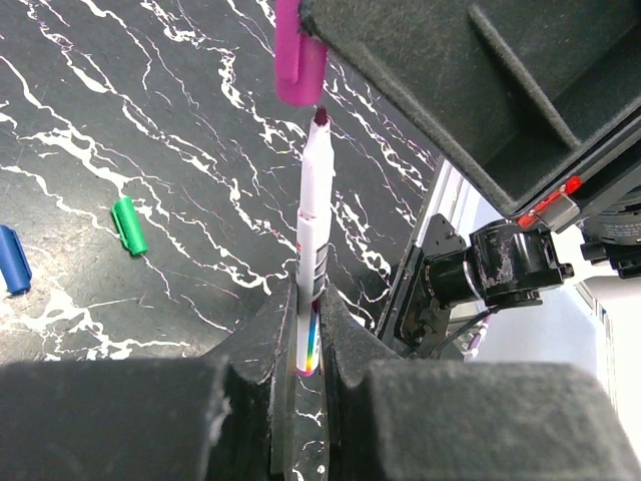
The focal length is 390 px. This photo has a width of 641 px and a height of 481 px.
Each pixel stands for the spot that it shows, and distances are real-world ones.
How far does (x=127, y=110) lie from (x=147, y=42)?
2.98 inches

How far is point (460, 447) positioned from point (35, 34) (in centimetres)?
37.3

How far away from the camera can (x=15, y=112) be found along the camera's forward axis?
10.32 inches

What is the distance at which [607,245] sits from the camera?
21.9cm

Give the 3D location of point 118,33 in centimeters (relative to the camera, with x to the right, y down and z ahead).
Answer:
(-16.3, -17.6, 32.6)

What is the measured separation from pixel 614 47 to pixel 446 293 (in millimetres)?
374

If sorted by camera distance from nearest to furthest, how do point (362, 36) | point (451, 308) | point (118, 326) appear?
point (362, 36) < point (118, 326) < point (451, 308)

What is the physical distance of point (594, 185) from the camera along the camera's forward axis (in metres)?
0.111

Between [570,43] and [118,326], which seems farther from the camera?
[118,326]

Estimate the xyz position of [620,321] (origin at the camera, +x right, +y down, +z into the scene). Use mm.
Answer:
(705, 179, 891)

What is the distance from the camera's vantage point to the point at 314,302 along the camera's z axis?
0.137m

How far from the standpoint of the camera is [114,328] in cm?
26.1

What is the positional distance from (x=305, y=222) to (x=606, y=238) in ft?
0.627

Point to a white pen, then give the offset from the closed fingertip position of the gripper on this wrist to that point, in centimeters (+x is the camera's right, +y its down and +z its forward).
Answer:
(312, 205), offset (0.2, -2.9, -4.1)

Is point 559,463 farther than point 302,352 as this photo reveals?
No

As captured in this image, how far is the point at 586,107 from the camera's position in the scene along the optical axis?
10.1cm

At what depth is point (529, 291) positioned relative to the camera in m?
0.373

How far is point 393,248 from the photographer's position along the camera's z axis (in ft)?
1.519
